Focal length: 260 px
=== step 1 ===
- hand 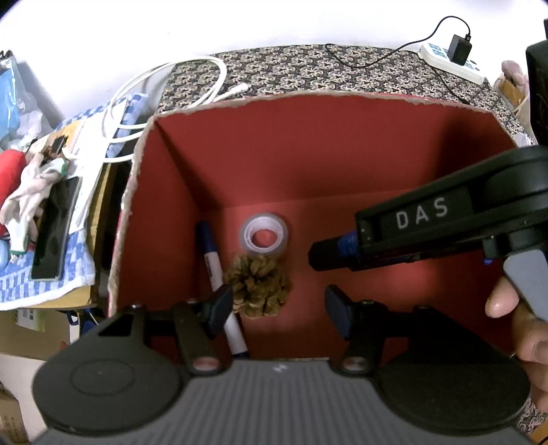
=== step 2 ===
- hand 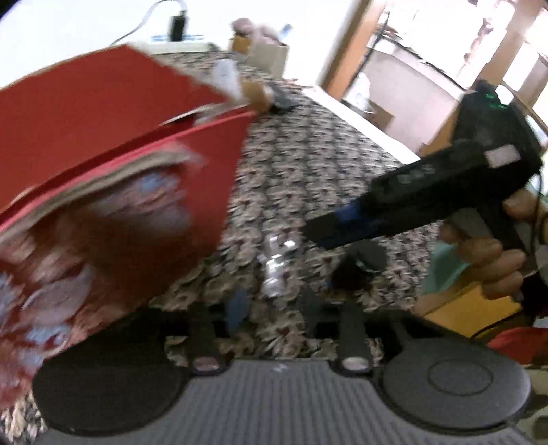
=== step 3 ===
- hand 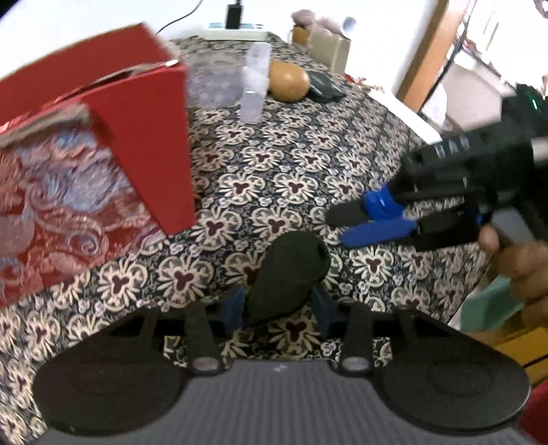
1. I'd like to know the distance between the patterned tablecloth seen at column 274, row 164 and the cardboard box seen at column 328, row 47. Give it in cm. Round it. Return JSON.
{"answer_cm": 45}
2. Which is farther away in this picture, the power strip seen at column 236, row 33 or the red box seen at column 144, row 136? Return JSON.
{"answer": "power strip"}
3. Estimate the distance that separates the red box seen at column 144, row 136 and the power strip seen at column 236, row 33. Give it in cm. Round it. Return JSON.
{"answer_cm": 57}
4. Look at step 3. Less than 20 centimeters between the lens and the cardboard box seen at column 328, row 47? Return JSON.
{"answer": false}
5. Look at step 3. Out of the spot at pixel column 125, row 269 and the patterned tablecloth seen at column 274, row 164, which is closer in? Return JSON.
{"answer": "spot at pixel column 125, row 269"}
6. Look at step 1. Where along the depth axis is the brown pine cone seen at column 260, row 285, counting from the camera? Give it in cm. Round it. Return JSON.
{"answer_cm": 18}
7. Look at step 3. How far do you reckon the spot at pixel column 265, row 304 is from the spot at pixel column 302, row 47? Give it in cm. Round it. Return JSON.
{"answer_cm": 64}
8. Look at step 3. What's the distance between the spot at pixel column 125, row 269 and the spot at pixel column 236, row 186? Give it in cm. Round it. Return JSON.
{"answer_cm": 12}
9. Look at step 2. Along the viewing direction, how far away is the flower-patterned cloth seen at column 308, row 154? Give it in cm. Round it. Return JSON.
{"answer_cm": 35}
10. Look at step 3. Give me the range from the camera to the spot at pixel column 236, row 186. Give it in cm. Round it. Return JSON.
{"answer_cm": 23}
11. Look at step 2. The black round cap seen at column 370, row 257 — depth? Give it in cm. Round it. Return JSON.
{"answer_cm": 22}
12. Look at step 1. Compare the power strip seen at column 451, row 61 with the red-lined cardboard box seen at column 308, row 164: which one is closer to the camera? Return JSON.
{"answer": "red-lined cardboard box"}
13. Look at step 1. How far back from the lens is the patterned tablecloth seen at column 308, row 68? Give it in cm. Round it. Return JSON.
{"answer_cm": 40}
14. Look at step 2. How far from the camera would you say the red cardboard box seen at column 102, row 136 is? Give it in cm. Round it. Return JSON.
{"answer_cm": 23}
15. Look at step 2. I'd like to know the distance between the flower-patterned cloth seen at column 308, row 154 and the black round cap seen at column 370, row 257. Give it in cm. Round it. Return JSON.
{"answer_cm": 19}
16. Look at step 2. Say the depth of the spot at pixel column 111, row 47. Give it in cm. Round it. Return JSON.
{"answer_cm": 16}
